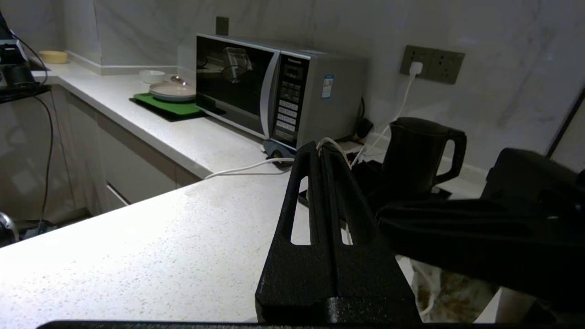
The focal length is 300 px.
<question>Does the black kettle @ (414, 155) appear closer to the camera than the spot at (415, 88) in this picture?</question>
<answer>yes</answer>
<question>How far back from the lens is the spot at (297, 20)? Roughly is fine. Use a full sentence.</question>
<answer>As far as I can tell, the spot at (297, 20) is 114 centimeters from the camera.</answer>
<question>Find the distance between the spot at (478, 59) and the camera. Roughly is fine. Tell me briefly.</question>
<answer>The spot at (478, 59) is at a depth of 83 centimeters.</answer>
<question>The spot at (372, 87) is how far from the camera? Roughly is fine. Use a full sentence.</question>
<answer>From where the picture was taken, the spot at (372, 87) is about 103 centimeters away.</answer>
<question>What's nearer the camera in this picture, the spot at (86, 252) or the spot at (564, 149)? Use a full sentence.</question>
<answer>In the comparison between the spot at (86, 252) and the spot at (564, 149), the closer to the camera is the spot at (86, 252).</answer>
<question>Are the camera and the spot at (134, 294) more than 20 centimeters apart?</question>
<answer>yes</answer>
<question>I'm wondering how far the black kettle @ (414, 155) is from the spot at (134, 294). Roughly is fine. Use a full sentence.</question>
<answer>In the real scene, the spot at (134, 294) and the black kettle @ (414, 155) are separated by 61 centimeters, point to point.</answer>
